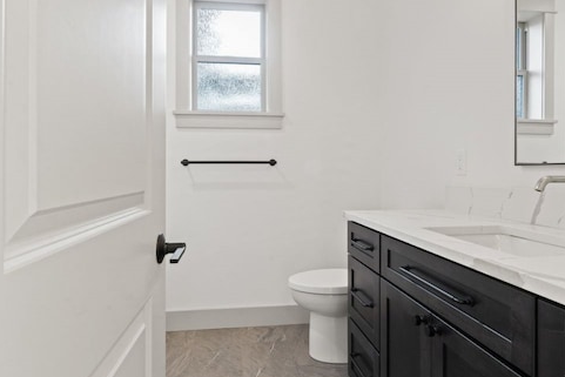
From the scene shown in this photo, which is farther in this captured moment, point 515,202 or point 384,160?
point 384,160

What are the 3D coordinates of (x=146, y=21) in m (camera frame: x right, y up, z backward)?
(-0.26, 0.32, -0.70)

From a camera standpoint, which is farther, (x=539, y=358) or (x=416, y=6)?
(x=416, y=6)

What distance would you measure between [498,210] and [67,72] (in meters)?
1.66

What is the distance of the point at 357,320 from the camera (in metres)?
1.77

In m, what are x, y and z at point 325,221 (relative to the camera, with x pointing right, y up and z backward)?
(0.31, -0.23, -2.72)

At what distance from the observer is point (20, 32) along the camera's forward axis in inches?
12.4

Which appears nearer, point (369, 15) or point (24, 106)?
point (24, 106)

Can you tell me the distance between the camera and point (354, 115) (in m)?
2.73

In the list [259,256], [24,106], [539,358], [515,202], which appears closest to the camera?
[24,106]

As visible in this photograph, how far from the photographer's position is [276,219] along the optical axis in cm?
267

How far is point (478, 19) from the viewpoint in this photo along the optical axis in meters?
1.72

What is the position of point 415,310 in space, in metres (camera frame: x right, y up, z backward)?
(0.41, -0.38, -1.20)

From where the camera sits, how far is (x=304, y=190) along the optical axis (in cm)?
269

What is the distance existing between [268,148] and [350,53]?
0.91 m

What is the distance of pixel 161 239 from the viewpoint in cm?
84

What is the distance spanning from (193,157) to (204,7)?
111 centimetres

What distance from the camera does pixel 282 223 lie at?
2681mm

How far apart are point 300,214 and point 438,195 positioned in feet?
3.17

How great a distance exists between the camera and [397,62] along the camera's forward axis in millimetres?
2508

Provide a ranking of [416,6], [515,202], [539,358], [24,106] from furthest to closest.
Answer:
[416,6], [515,202], [539,358], [24,106]

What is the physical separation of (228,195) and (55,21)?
7.42 ft

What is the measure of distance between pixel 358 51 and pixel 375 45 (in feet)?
0.44
